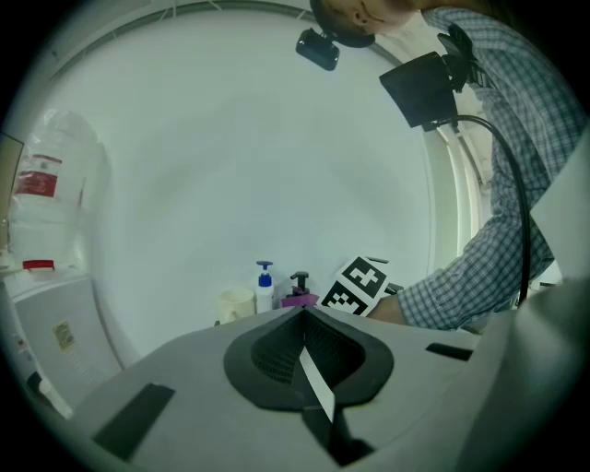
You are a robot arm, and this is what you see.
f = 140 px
Input: Checking: how far is pixel 265,201 from my camera right now (metres)? Roughly is fine.
Output: 0.35 m
Input: what depth is pixel 228,158 at
Give it in metres. Roughly is fine.
Output: 0.32 m
Input: Compute the depth of pixel 215,203 in camera coordinates. Give it in metres. Roughly is fine.
Output: 0.31 m
Input: How far would I have to move to get from pixel 174,241 to pixel 228,158 in a straight line (metres)? Roughly is fine.
Output: 0.25 m
Input: Is it pixel 339,303 or pixel 284,115 that's farther from the camera?
Output: pixel 284,115
